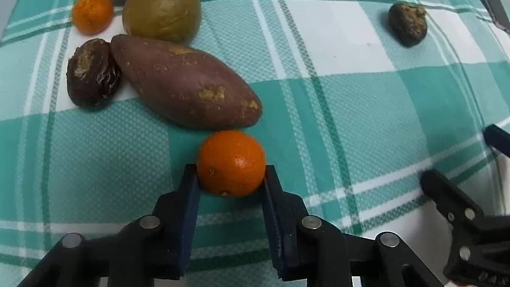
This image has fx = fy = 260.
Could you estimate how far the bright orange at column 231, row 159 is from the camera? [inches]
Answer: 4.1
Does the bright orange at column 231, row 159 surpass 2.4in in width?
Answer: No
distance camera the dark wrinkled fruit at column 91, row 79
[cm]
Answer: 12.9
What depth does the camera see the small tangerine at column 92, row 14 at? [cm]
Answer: 15.8
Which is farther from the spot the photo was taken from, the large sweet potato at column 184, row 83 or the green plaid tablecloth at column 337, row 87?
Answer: green plaid tablecloth
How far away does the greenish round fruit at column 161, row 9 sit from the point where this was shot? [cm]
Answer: 13.2
